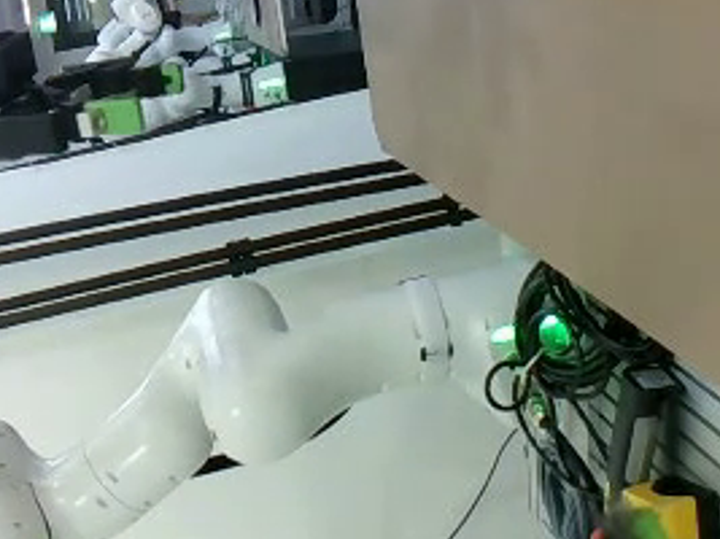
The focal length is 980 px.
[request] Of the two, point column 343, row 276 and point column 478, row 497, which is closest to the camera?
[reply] Point column 343, row 276.
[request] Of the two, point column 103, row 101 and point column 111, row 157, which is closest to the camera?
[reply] Point column 103, row 101.
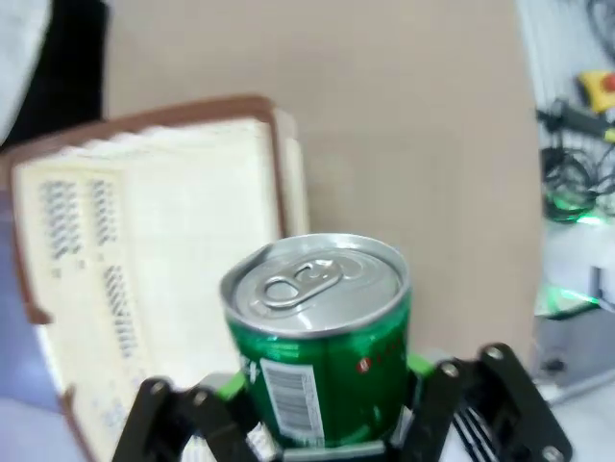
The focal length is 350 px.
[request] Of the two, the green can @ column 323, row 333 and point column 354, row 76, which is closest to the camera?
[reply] The green can @ column 323, row 333.
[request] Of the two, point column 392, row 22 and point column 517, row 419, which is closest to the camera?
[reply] Point column 517, row 419.
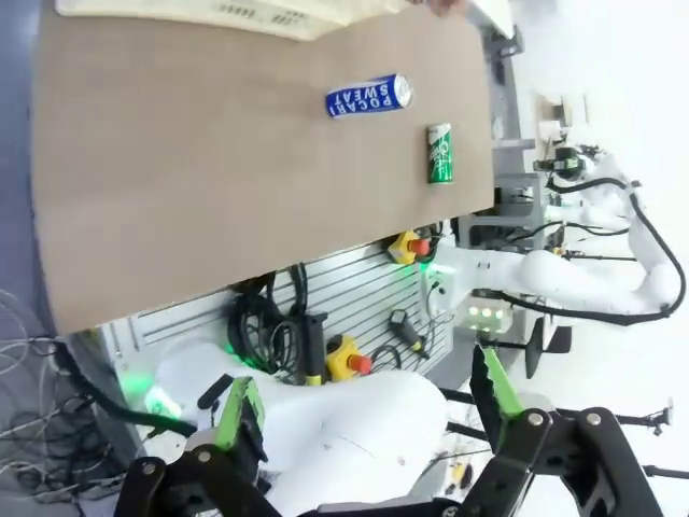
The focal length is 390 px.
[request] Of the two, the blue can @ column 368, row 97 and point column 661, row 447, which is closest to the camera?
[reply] The blue can @ column 368, row 97.
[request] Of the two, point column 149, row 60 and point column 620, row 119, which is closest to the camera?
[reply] Point column 149, row 60.
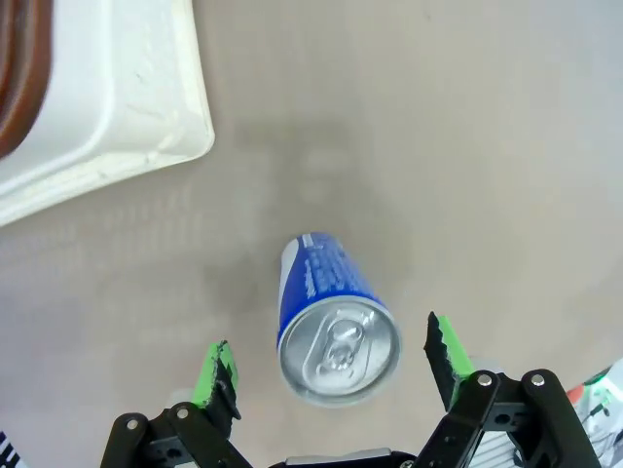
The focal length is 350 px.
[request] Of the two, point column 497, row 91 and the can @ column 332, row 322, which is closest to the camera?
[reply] The can @ column 332, row 322.
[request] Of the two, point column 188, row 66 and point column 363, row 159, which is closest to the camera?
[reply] Point column 188, row 66.
